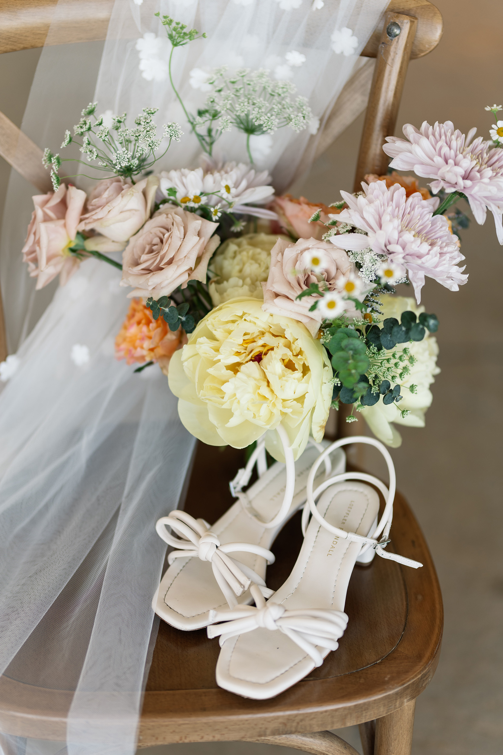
Exceeds 90 millimetres in width: the cream peony at [252, 378]? Answer yes or no.
Yes
How far is the cream peony at [252, 378] from where the picture was taken?
~540 millimetres
Report the longest visible dimension of the knotted leather strap at [283, 621].
~103 millimetres
What is the length of the white high heel sandal at [307, 586] at its widest or tallest, whichever is longer?
~227 millimetres
